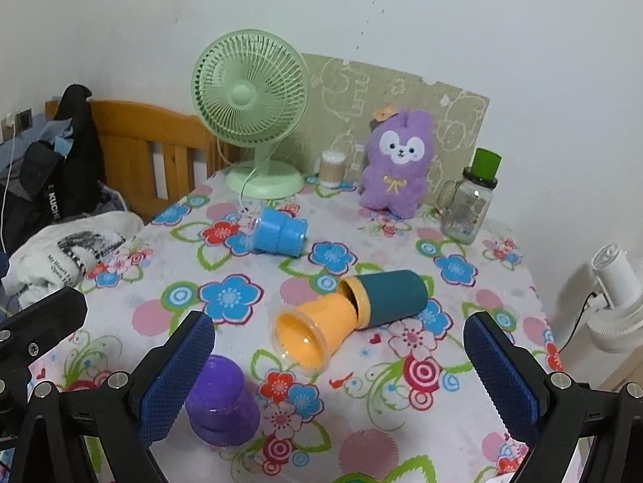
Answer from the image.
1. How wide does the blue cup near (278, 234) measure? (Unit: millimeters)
74 millimeters.
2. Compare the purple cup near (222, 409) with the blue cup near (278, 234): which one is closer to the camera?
The purple cup.
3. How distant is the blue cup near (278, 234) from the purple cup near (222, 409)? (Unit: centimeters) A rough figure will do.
28 centimeters.
